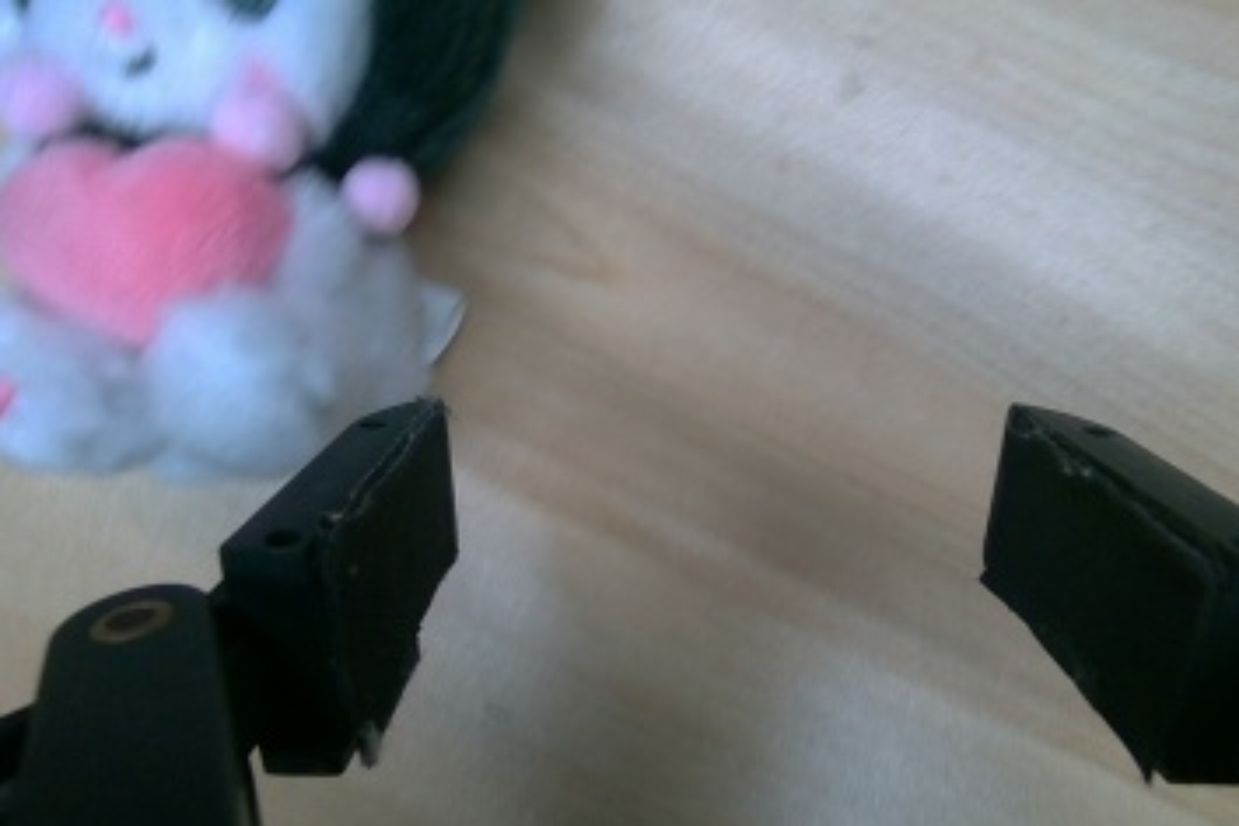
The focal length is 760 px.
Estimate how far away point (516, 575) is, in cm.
13.7
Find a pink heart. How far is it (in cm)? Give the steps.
Location: (145, 225)
Endpoints: (141, 149), (147, 338)
Apparent span = sqrt((147 - 141)**2 + (338 - 149)**2) = 189 px
Physical span ~ 2.4 cm
Distance = focal length * physical span / apparent span = 760 * 2.4 / 189 = 9.7 cm
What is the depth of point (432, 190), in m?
0.13
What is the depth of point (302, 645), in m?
0.07
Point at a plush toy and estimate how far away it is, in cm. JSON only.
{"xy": [218, 316], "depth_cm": 9.6}
